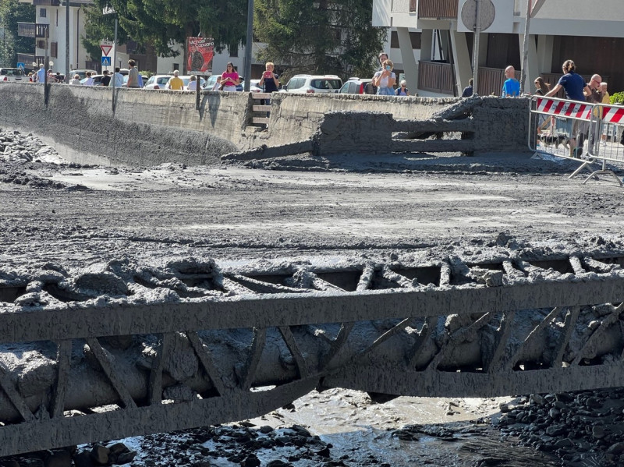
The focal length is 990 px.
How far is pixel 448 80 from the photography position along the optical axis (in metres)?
38.3

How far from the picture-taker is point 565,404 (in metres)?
9.59

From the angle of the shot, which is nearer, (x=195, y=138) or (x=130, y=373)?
(x=130, y=373)

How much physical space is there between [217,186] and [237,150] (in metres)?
11.2

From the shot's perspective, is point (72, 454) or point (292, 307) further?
point (72, 454)

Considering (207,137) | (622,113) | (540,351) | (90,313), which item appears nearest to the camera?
(90,313)

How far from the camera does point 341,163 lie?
1558cm

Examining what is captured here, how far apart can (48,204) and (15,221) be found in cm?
121

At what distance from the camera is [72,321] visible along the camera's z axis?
586cm

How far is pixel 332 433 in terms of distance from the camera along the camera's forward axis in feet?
30.3

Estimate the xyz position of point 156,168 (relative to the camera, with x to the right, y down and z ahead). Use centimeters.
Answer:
(-241, -100, 1527)

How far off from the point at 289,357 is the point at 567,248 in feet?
9.83

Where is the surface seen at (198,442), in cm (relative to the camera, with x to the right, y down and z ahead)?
(-99, 183, 864)

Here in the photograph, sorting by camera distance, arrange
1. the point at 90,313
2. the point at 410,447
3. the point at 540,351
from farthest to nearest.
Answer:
the point at 410,447 > the point at 540,351 > the point at 90,313

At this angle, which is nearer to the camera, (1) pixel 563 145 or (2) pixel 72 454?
(2) pixel 72 454

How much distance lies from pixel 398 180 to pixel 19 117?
34736mm

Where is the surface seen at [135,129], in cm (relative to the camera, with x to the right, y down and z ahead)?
(-575, -338, 3212)

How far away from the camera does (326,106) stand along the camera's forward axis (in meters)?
20.7

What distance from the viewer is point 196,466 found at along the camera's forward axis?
809 cm

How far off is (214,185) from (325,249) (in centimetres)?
476

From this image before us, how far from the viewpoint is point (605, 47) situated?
108 feet

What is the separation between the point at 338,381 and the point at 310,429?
7.79 feet

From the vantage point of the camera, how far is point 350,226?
10078mm
